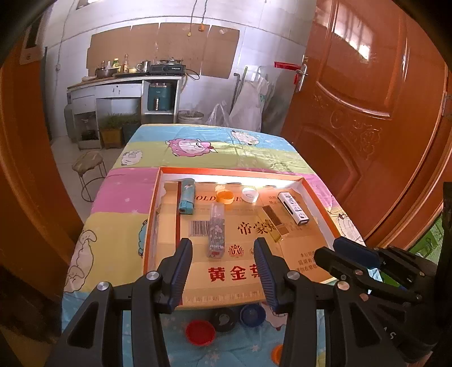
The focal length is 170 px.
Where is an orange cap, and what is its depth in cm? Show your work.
Pixel: (225, 196)
Edges: (216, 196), (233, 198)
Span in pixels = sqrt((233 - 216)**2 + (198 - 196)**2) = 17 px
Real span ~ 2.9 cm
Distance = focal length * real span / span in pixels = 170 * 2.9 / 17 = 29.0 cm
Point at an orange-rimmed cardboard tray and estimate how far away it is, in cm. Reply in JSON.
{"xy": [232, 171], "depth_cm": 32.1}
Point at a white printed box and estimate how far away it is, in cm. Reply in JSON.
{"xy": [294, 207], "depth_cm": 29.8}
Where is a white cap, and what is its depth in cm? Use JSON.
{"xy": [250, 194], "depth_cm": 30.7}
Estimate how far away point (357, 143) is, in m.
0.507
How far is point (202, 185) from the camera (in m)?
0.317
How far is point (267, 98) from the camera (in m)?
1.347
